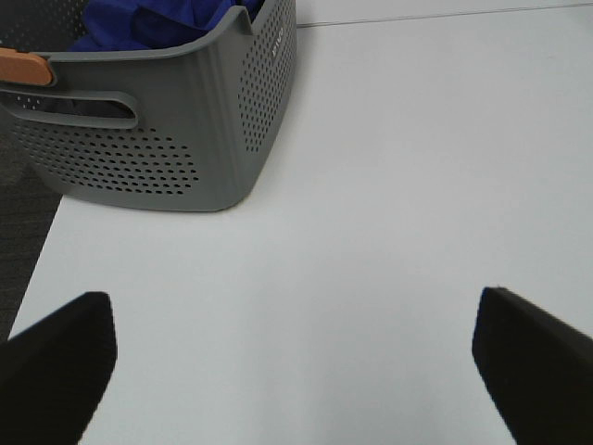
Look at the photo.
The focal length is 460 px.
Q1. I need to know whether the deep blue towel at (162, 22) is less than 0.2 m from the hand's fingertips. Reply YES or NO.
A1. NO

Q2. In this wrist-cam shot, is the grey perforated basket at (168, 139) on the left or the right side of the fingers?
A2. left

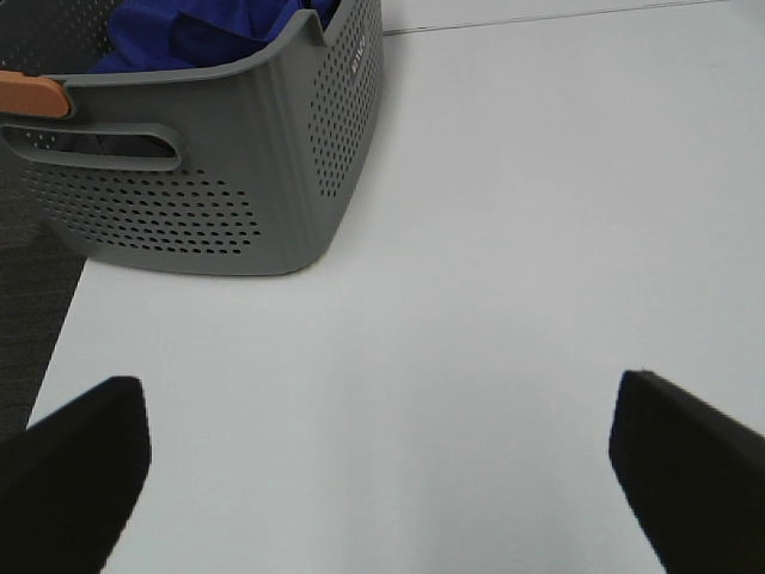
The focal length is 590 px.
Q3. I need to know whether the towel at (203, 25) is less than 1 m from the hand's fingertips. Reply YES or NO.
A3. YES

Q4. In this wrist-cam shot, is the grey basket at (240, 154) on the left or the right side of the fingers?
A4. left

